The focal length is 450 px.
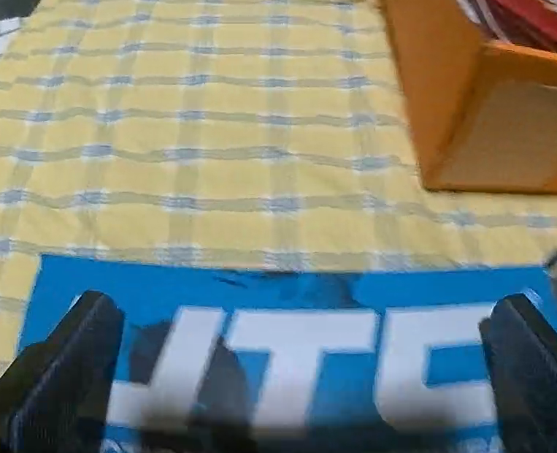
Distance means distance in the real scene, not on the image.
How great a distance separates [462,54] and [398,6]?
110 mm

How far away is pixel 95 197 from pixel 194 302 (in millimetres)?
111

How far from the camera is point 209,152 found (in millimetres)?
226

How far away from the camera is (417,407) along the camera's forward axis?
0.110 m

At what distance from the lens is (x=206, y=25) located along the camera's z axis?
278 mm

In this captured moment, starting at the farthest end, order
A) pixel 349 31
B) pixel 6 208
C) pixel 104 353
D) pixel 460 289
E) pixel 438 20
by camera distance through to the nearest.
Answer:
pixel 349 31, pixel 6 208, pixel 438 20, pixel 460 289, pixel 104 353

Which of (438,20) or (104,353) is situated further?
(438,20)

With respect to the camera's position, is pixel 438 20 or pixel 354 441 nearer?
pixel 354 441

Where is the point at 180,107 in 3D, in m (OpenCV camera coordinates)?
(-0.055, -0.065, 0.241)

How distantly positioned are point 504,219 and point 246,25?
20.2 cm

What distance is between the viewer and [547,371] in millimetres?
75

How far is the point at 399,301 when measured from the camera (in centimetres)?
12.8

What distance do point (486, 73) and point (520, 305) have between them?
9.4 cm

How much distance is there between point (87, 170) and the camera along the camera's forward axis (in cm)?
21.7

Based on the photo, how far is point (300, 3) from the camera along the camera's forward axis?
0.294 meters

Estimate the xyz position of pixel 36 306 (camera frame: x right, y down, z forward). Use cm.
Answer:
(-7.5, 2.7, 12.4)

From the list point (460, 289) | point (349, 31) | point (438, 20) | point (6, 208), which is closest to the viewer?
point (460, 289)

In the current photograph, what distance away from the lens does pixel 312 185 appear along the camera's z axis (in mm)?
217

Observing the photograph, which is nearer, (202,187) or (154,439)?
(154,439)

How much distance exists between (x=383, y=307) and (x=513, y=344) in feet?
0.140

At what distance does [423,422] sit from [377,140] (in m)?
0.159

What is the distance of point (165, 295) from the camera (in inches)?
5.04

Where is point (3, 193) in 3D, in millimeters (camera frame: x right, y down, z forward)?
(-147, -12, 208)
